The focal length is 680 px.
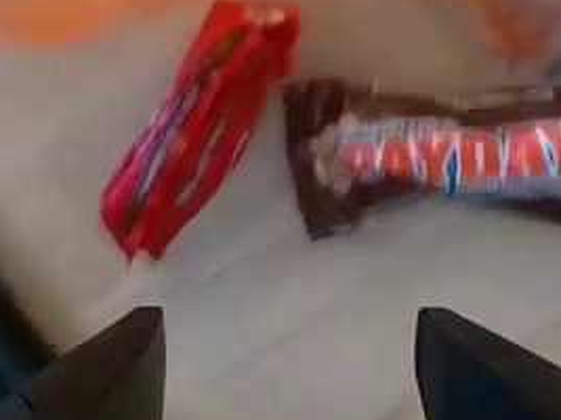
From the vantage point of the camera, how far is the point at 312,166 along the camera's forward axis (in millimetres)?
177

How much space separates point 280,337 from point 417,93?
8.0 cm

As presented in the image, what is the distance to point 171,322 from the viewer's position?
0.206 m

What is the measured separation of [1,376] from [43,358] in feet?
0.044

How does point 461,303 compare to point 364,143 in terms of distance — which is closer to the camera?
point 364,143

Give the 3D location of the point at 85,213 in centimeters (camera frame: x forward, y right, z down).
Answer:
(20.1, -5.9, 0.1)

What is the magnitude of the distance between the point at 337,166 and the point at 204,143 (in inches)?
1.34

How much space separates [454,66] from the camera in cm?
17.9

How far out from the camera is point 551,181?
162 mm

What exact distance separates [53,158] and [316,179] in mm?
79

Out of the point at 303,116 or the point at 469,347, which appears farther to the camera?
the point at 303,116

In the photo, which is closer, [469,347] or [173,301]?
[469,347]

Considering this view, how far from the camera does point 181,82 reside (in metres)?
0.167

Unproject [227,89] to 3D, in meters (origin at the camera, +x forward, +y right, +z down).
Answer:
(0.164, -0.013, -0.029)

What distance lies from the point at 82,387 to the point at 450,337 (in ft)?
0.160

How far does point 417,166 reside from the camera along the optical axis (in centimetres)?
16.5

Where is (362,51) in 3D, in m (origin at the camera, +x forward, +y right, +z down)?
(0.181, 0.021, -0.042)

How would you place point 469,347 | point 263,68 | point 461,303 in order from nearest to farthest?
point 469,347
point 263,68
point 461,303

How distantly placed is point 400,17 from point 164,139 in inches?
2.68

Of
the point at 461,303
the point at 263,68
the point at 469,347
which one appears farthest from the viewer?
the point at 461,303

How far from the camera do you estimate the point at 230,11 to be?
0.562 feet

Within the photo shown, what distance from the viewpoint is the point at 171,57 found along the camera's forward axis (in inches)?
7.37

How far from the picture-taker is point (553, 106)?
6.34 inches
